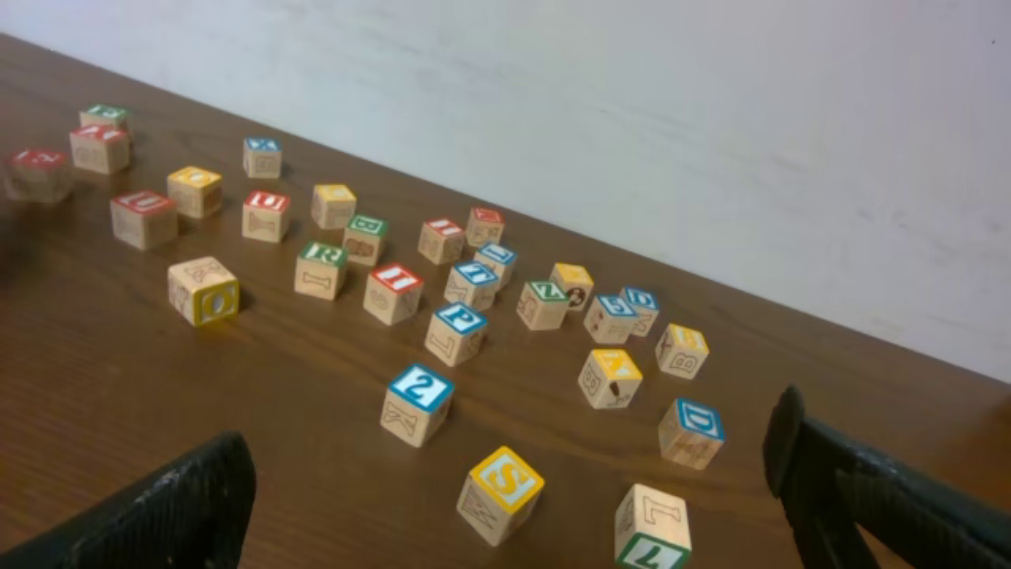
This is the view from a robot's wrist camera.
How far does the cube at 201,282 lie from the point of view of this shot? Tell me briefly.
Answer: 31.7 cm.
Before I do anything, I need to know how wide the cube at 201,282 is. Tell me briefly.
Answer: The cube at 201,282: about 4.3 cm.
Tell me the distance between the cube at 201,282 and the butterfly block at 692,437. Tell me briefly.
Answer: Just about 32.7 cm.
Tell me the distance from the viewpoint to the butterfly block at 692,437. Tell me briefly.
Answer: I'd estimate 33.2 cm.
